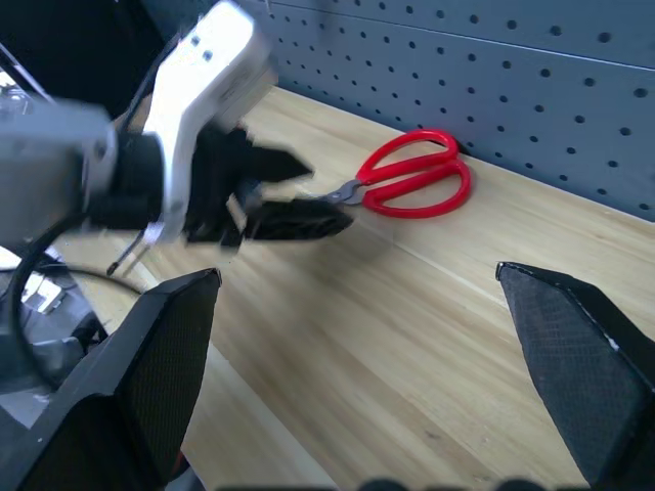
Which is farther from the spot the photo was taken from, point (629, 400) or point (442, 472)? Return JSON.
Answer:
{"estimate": "point (442, 472)"}
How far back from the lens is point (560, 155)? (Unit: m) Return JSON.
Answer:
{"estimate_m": 0.264}
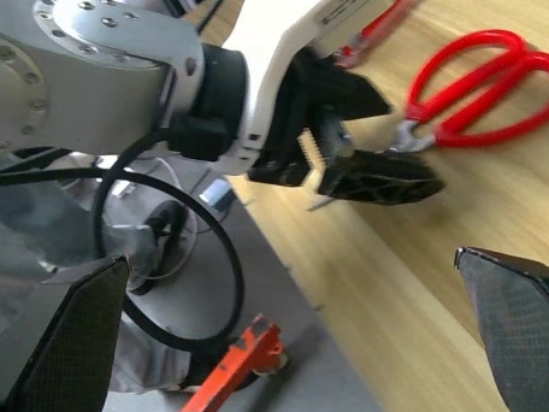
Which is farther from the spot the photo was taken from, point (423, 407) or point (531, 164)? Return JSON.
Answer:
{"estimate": "point (531, 164)"}
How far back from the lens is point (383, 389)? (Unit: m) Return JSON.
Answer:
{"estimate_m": 0.218}
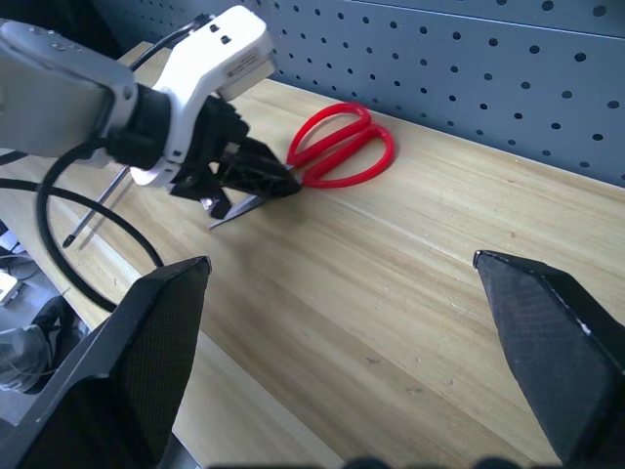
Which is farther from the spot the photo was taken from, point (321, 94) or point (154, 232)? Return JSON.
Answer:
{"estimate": "point (321, 94)"}
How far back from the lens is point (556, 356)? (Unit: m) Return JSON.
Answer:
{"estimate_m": 0.071}
